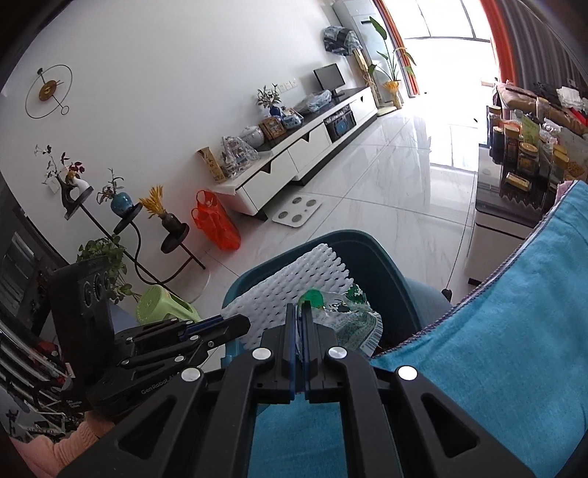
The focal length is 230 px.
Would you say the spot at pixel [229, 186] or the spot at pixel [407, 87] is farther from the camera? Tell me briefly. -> Probably the spot at pixel [407, 87].
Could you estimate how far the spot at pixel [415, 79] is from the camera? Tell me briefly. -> I'd estimate 2.13 meters.
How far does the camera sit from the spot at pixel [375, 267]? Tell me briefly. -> It's 0.25 meters away.
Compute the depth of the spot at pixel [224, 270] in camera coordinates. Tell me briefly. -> Approximately 1.43 meters.
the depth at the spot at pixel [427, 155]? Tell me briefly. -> Around 1.44 meters.
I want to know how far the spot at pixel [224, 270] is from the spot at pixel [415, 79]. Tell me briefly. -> roughly 3.44 meters
